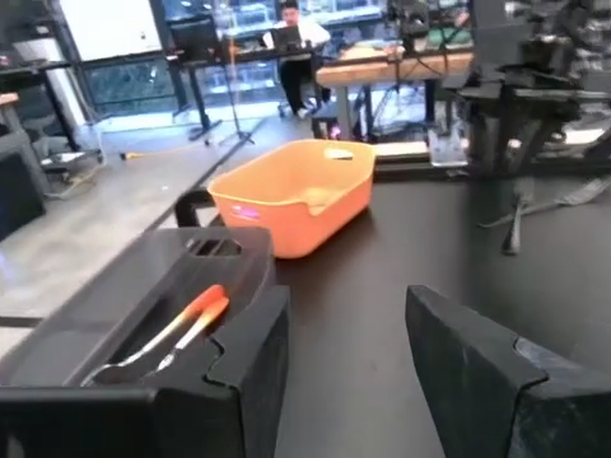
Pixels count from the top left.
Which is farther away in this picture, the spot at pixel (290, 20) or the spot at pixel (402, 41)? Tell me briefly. The spot at pixel (290, 20).
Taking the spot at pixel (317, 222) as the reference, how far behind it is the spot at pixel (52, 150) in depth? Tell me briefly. Depth difference is 328.4 cm.
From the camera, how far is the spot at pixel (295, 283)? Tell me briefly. Estimated at 43.5 cm.
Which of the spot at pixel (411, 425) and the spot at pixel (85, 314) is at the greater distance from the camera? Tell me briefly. My answer is the spot at pixel (85, 314).
